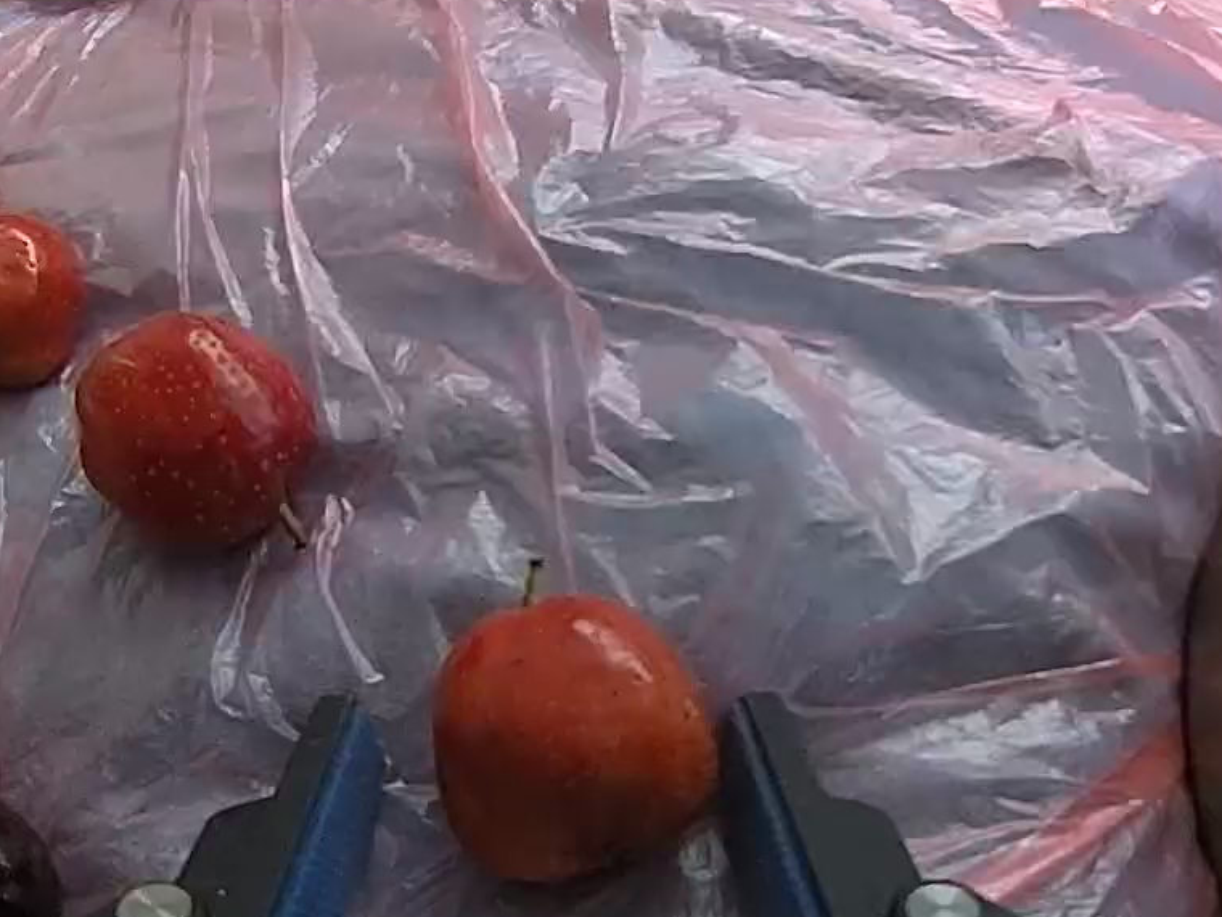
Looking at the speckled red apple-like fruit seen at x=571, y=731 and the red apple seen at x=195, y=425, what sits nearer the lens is the speckled red apple-like fruit.
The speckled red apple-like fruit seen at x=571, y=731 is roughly 0.030 m across.
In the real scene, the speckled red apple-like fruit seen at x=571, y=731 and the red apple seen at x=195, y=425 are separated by 0.065 m, point to point.
